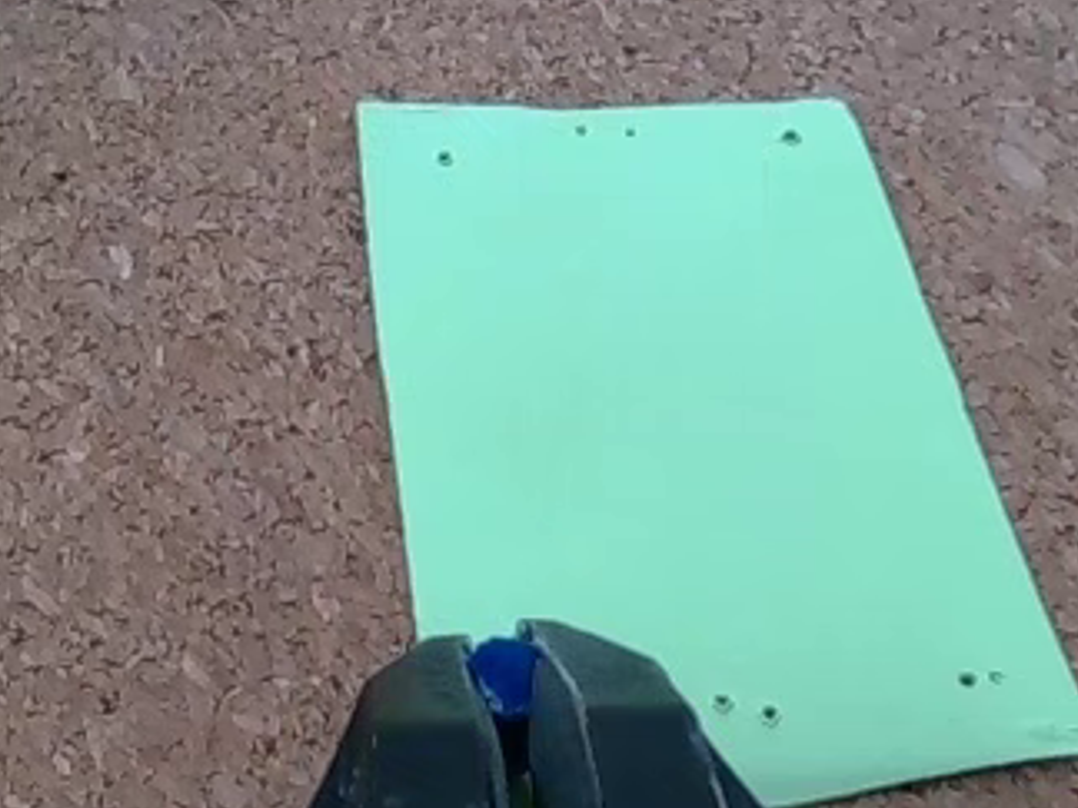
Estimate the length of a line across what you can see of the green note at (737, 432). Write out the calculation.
Physical span ~ 5.2 cm
Edges: (401, 477), (958, 404)
Span in the image = sqrt((958 - 401)**2 + (477 - 404)**2) = 562 px
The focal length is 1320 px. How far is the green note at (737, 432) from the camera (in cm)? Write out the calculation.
Depth = focal length * physical span / span in the image = 1320 * 5.2 / 562 = 12.2 cm
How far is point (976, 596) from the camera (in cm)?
11.2
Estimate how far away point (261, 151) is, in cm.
13.8
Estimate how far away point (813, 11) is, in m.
0.15
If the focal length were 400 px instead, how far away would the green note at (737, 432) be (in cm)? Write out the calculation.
Depth = focal length * physical span / span in the image = 400 * 5.2 / 562 = 3.7 cm
